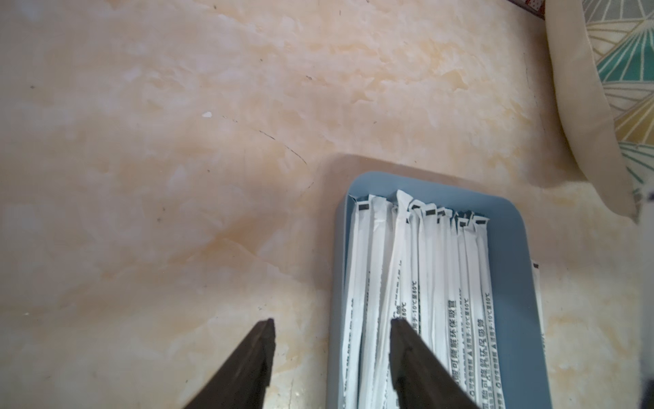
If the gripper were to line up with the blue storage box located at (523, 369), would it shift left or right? Right
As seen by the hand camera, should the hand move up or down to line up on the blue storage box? Down
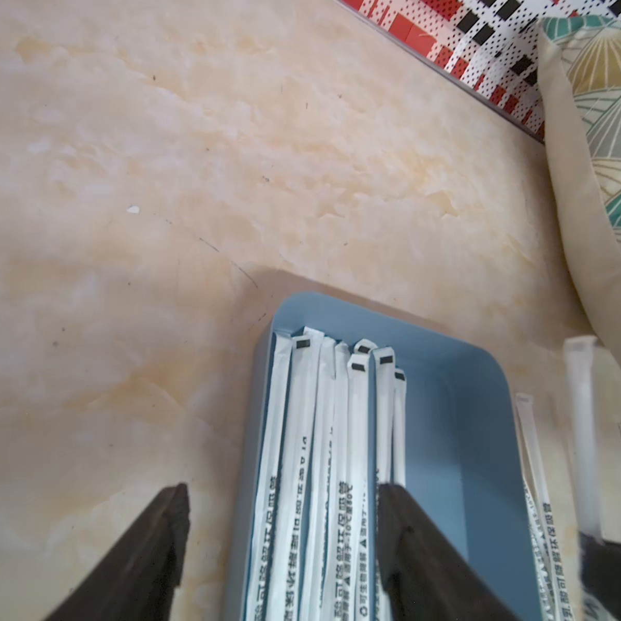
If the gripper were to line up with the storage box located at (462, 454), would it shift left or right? Right
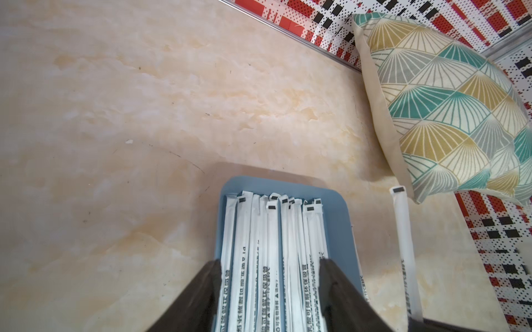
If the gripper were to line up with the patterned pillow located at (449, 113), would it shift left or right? Right
